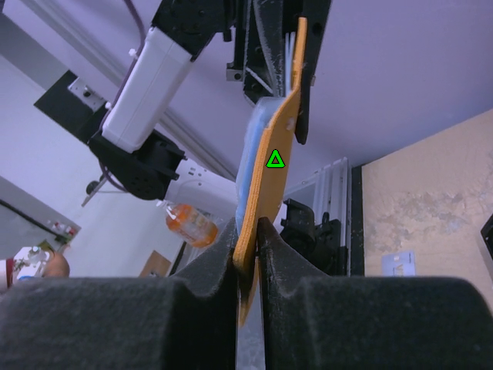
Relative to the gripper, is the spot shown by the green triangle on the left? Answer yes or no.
No.
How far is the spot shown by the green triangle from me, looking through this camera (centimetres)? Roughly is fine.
13
